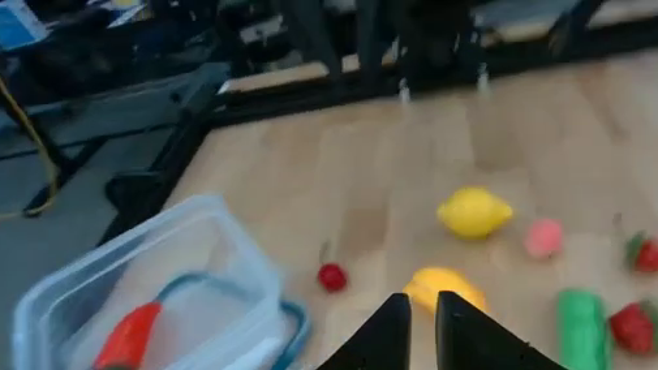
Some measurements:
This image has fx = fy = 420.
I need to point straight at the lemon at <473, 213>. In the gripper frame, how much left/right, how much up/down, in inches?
To line the gripper up with the lemon at <473, 213> in its own frame, it should move 2.5 inches right and 1.8 inches down.

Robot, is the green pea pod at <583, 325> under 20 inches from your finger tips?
Yes

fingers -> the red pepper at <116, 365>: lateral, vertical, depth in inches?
8.3 inches left, 5.5 inches down and 6.4 inches forward in the hand's frame.

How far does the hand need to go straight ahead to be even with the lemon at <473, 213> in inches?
Close to 9.6 inches.

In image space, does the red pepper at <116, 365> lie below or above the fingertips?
The red pepper at <116, 365> appears below the fingertips in the image.

